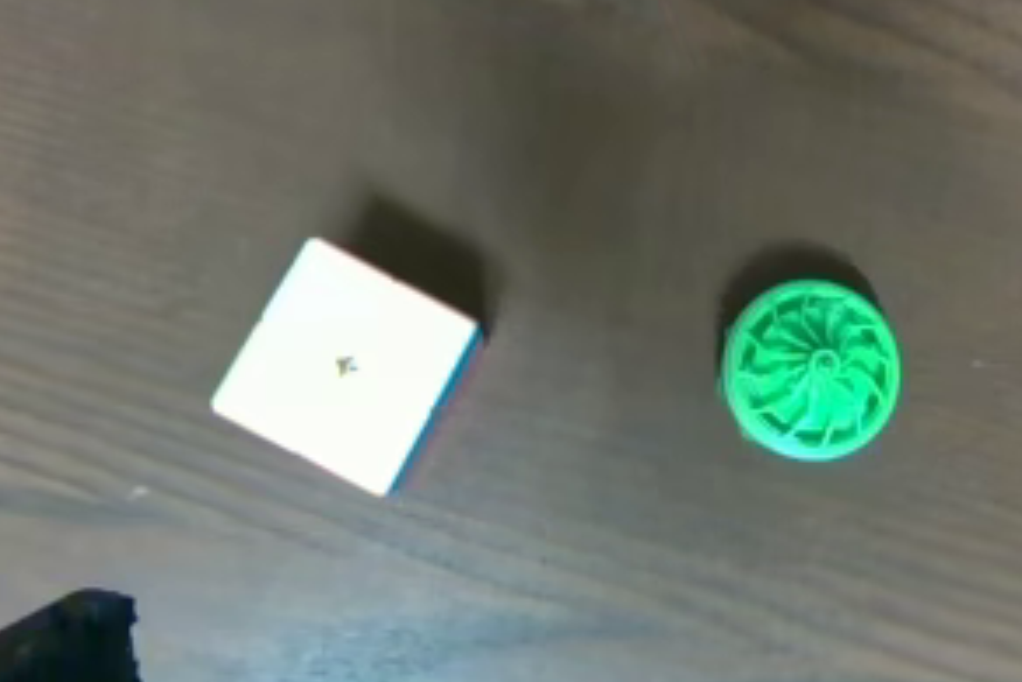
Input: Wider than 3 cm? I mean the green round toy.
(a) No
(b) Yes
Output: (b)
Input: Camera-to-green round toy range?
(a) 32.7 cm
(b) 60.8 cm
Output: (a)
